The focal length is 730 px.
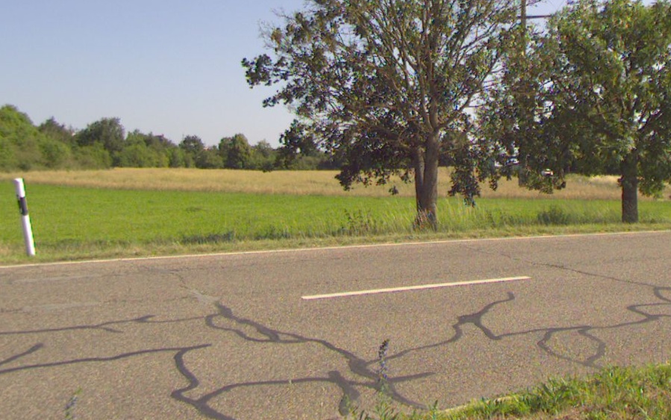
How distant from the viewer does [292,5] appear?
1538cm

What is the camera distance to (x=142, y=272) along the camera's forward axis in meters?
8.51

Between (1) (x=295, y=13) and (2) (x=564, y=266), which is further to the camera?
(1) (x=295, y=13)

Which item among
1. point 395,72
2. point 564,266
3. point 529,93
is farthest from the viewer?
point 529,93

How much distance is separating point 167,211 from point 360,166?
13141mm

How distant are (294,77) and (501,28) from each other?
189 inches

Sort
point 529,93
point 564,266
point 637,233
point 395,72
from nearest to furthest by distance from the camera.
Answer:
1. point 564,266
2. point 637,233
3. point 395,72
4. point 529,93

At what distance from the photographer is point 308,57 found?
16.7 m

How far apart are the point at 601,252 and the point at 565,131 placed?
9.89 meters

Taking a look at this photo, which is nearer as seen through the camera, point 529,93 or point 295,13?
point 295,13

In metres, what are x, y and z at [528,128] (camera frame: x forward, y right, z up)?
(17.55, 4.72, 1.89)

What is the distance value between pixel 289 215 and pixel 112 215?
19.1 ft

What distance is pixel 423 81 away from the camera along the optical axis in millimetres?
14557

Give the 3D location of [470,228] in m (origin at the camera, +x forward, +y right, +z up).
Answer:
(12.89, 2.39, -0.31)

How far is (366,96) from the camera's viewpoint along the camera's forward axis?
1602 centimetres

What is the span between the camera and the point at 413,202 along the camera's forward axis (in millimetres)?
16026

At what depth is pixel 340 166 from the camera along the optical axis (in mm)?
17240

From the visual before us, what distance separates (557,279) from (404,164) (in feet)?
29.8

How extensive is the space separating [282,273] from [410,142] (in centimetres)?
831

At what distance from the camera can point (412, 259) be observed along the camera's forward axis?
372 inches

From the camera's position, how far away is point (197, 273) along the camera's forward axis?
28.0ft

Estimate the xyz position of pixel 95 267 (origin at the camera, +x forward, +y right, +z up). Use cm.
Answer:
(882, -278, -63)
